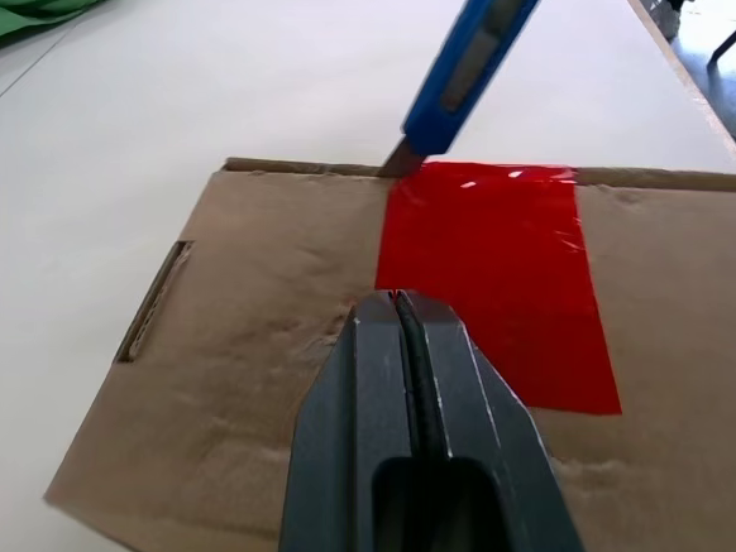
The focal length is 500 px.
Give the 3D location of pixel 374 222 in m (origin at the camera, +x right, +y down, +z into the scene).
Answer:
(0.002, -0.014, 0.128)

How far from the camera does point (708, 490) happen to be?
0.284 feet

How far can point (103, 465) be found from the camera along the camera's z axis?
9.3cm

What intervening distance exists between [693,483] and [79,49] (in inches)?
16.55

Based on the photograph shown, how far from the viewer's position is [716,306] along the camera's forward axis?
0.358 ft

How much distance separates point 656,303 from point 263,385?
88 millimetres

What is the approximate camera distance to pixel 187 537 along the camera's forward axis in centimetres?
8.3

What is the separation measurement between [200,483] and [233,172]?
9.3 cm

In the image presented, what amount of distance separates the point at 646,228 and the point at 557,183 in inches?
0.96

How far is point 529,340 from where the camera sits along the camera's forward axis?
0.105m

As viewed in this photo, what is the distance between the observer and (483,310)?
11.0 centimetres

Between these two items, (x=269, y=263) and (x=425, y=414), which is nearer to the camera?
(x=425, y=414)

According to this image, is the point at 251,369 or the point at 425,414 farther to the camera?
the point at 251,369

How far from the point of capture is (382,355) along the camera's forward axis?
0.224ft

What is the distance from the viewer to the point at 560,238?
12.1 cm

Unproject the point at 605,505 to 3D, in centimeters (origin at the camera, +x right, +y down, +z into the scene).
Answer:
(4.1, 4.0, 8.5)
